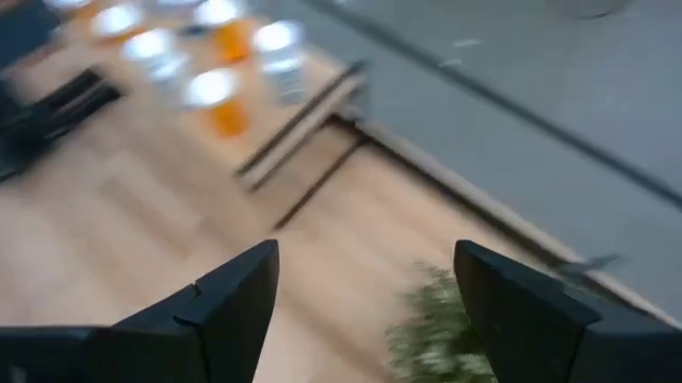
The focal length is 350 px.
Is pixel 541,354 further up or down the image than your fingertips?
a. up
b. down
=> b
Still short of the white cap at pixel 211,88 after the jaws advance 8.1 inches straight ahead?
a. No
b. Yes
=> b
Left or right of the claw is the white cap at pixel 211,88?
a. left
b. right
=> a
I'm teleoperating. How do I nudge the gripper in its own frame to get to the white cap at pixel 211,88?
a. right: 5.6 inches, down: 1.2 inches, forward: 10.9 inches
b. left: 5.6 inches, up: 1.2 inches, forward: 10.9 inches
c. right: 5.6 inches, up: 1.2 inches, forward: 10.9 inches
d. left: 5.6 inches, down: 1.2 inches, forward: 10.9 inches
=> b
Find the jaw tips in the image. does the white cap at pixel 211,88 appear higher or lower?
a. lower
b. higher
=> b
